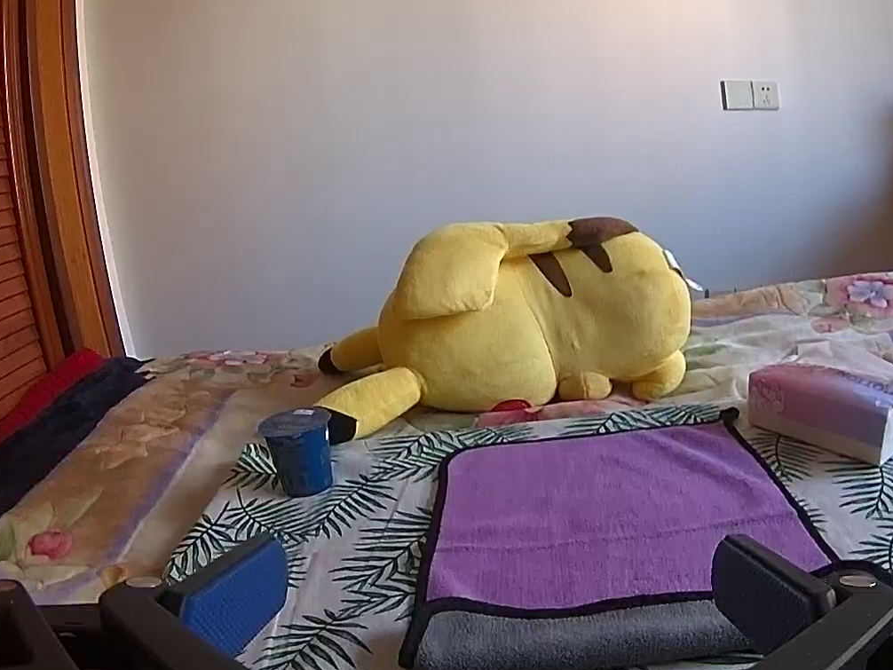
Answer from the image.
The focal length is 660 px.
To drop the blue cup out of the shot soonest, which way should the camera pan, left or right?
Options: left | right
right
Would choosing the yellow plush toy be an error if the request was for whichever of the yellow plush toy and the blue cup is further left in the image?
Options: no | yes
yes
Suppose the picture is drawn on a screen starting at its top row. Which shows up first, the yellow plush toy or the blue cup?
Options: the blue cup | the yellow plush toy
the yellow plush toy
